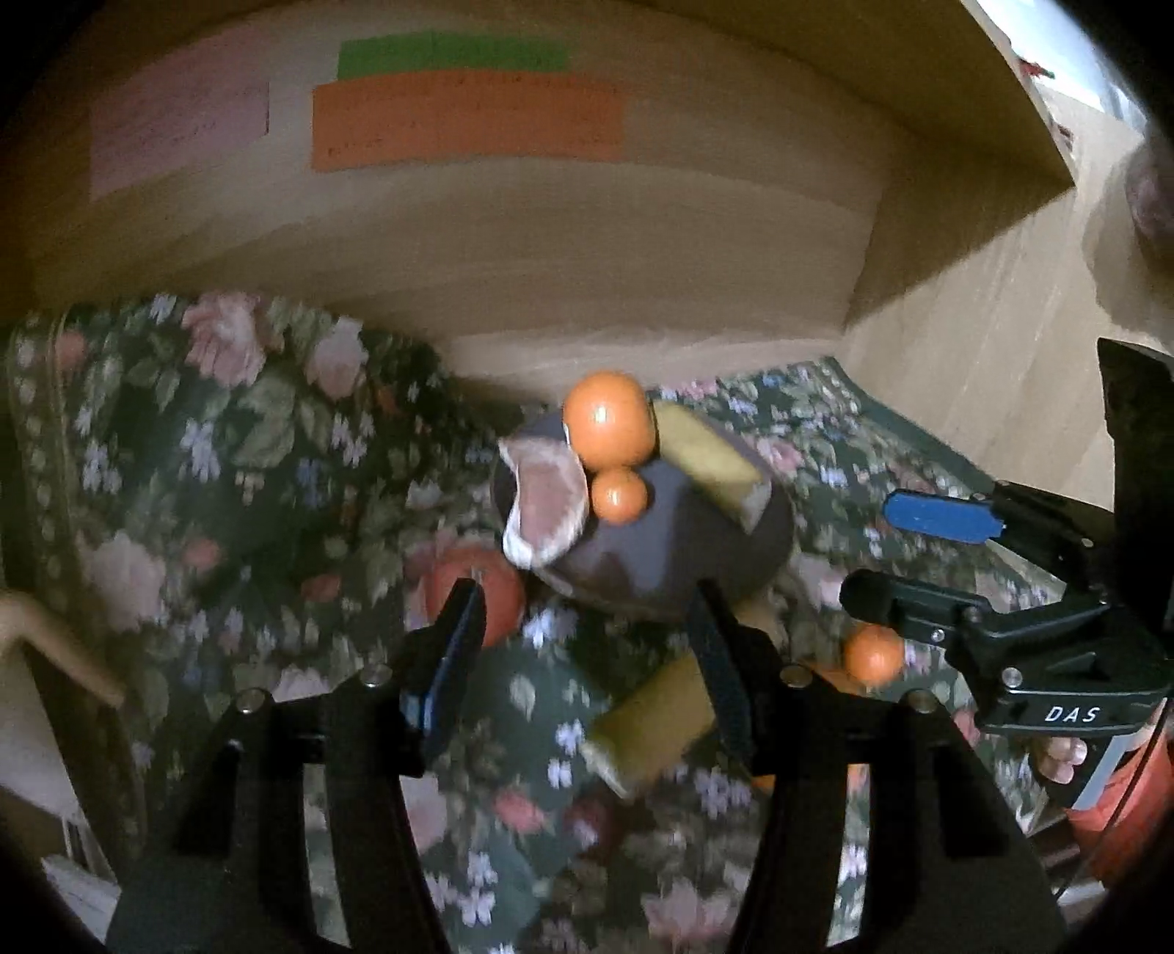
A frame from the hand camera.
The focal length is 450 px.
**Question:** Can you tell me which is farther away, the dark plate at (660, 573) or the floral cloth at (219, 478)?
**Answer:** The dark plate.

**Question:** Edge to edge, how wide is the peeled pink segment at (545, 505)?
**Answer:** 4.2cm.

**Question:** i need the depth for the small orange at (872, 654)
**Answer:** 18.2cm.

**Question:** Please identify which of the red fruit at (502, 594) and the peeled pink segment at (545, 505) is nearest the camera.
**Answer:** The red fruit.

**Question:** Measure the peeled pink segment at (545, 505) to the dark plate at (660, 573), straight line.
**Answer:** 7.3cm.

